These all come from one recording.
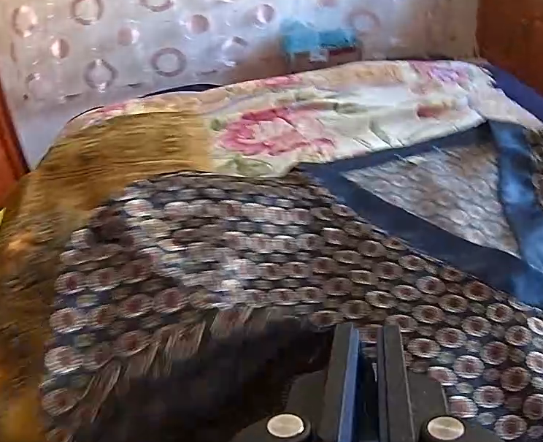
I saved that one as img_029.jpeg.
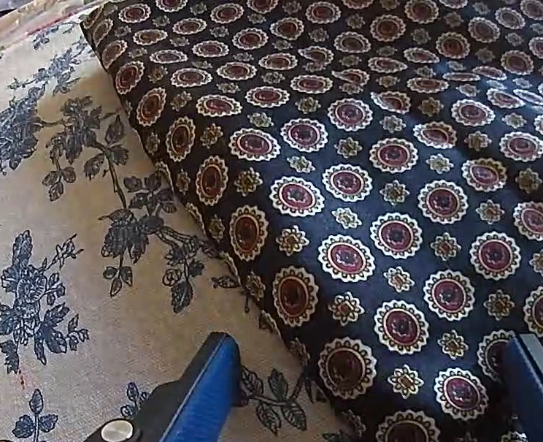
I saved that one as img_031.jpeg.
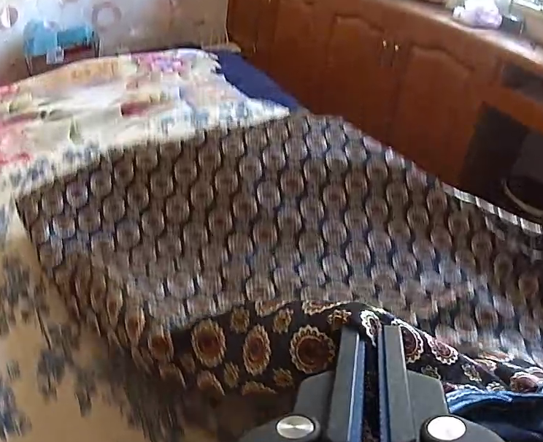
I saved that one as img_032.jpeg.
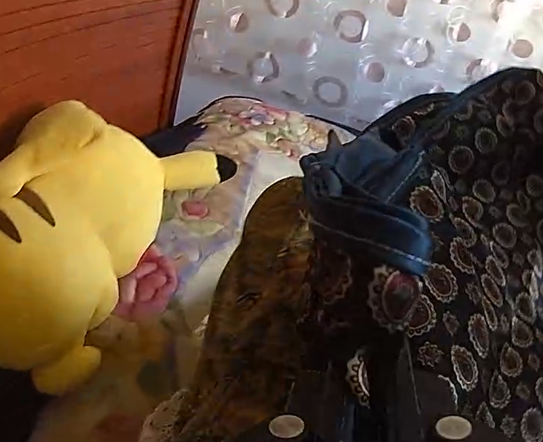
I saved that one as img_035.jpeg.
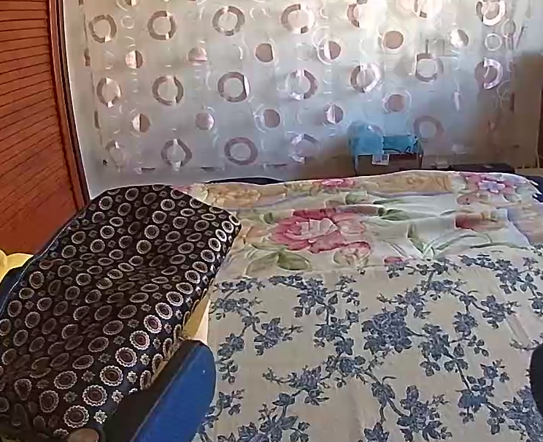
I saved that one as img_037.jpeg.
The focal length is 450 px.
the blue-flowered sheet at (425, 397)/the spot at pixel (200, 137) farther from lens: The spot at pixel (200, 137)
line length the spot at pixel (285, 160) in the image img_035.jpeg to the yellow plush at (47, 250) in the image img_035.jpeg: 772 millimeters
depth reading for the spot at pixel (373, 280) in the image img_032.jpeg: 283 millimeters
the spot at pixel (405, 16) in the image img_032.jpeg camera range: 1362 millimeters
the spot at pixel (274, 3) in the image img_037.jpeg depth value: 1943 millimeters
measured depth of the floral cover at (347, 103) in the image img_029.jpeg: 1227 millimeters
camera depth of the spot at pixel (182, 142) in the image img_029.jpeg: 371 millimeters
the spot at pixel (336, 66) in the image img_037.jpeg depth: 2054 millimeters
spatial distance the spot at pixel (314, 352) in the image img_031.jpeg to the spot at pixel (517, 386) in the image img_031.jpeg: 52 millimeters
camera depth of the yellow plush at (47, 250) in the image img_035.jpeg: 440 millimeters
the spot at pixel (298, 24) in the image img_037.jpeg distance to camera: 1979 millimeters
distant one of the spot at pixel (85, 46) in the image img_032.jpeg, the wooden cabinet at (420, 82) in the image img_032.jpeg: The spot at pixel (85, 46) in the image img_032.jpeg
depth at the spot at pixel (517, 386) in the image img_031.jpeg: 88 millimeters
